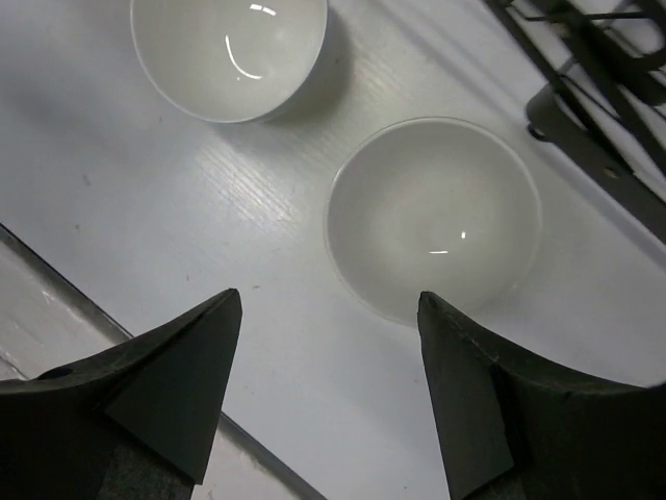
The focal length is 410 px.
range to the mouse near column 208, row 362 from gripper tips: mouse not visible
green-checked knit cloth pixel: can't see any green-checked knit cloth
white bowl position in the image: column 432, row 214
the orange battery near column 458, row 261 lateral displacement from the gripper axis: orange battery not visible
